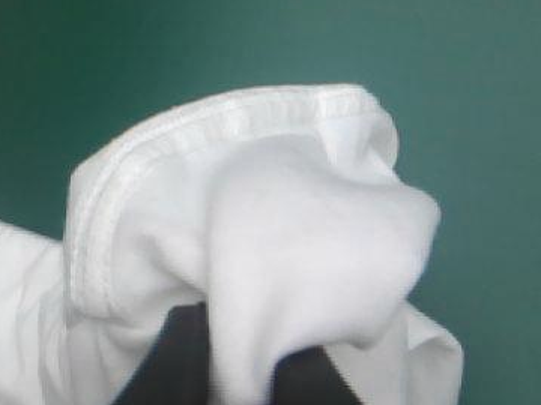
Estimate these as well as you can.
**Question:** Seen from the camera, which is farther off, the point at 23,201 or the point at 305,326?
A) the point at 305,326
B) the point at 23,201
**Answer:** B

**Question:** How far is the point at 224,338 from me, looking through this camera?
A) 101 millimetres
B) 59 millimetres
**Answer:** A

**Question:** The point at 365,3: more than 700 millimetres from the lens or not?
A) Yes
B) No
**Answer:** B

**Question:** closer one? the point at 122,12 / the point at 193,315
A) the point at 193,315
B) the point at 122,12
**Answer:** A

